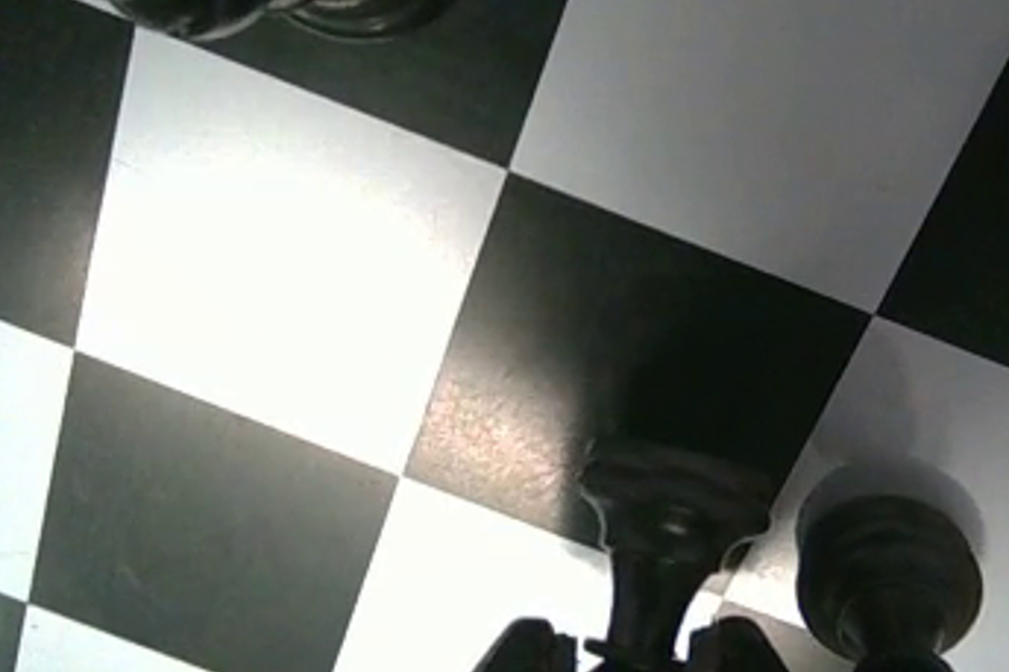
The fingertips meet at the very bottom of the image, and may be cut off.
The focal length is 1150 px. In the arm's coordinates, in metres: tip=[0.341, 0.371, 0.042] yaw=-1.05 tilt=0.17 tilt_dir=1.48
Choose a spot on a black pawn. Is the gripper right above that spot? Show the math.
Black pawn: pixel (667, 553)
Spot straight below the gripper: (644, 658)
Error right in the image ≈ 0.003 m
Error up in the image ≈ 0.011 m
Image right, in the arm's axes = (cos(yaw), sin(yaw)) = (cos(-1.05), sin(-1.05)) = (0.498, -0.867)
Image up, in the arm's axes = (-sin(yaw), cos(yaw)) = (0.867, 0.498)
Move = error right × image right + error up × image up = 0.003 × (0.498, -0.867) + 0.011 × (0.867, 0.498) = (0.011, 0.003) m
Goal = tip + move = (0.341, 0.371) + (0.011, 0.003) = (0.352, 0.374) m
Length of the move = √(0.011² + 0.003²) = 0.011 m
Lined up (within 0.02 m)? 0.011 < 0.02, so yes
